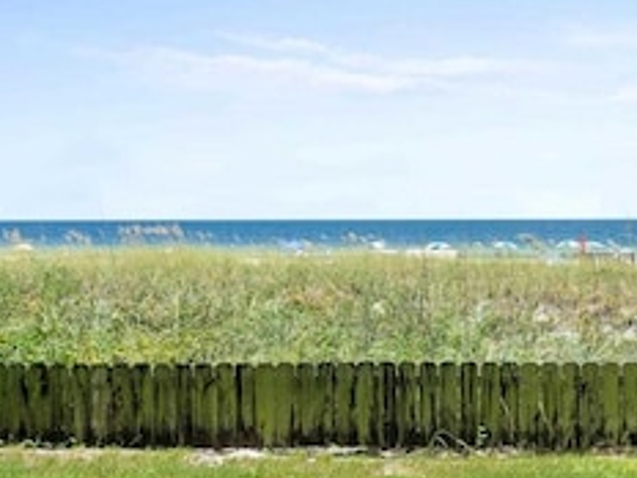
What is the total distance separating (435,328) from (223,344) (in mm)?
2510

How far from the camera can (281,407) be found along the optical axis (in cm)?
1180

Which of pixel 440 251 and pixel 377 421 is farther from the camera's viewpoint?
pixel 440 251

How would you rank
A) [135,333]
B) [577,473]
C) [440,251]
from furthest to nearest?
[440,251]
[135,333]
[577,473]

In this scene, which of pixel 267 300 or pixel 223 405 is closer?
pixel 223 405

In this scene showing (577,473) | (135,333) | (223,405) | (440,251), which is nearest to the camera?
(577,473)

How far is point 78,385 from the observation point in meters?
12.2

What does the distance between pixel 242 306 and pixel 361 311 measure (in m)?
1.65

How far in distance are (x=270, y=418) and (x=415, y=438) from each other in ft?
4.49

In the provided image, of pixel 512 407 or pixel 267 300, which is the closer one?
pixel 512 407

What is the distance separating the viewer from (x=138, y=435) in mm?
12129

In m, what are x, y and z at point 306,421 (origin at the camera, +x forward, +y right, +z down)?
(11.76, -0.10, 1.70)

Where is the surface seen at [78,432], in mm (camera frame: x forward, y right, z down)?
(12226, -2214, 1820)

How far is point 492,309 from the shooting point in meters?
15.6

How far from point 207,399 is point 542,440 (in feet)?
10.3

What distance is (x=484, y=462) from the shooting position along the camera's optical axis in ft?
35.3

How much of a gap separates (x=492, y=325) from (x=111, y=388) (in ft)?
16.4

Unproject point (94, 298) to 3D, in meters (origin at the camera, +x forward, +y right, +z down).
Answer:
(17.22, -2.92, 0.78)

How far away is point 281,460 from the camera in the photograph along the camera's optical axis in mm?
11234

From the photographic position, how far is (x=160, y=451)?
11888 millimetres

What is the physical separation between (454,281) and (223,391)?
18.9 ft

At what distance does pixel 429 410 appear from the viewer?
454 inches

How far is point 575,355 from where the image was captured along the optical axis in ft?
45.5
